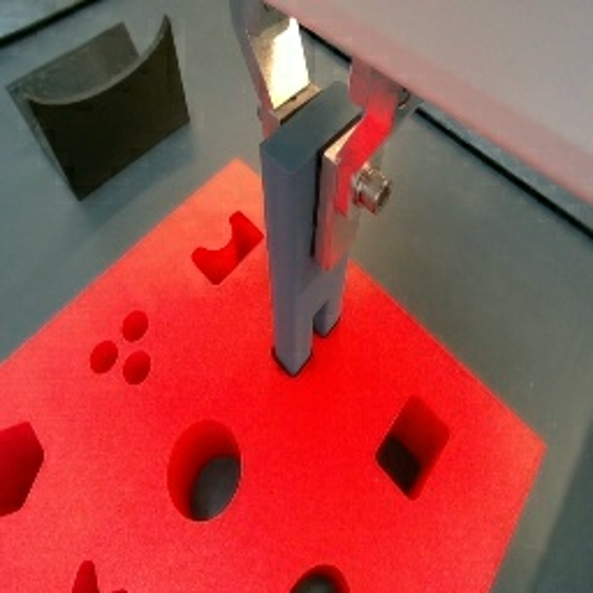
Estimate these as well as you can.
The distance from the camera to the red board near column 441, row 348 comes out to 20.0 cm.
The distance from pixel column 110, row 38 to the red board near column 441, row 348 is 37.9 cm.
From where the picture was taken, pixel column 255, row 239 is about 24.1 cm away.
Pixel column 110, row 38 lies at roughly 36.2 cm from the camera.
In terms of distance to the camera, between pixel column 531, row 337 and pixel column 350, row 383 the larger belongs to pixel column 531, row 337.
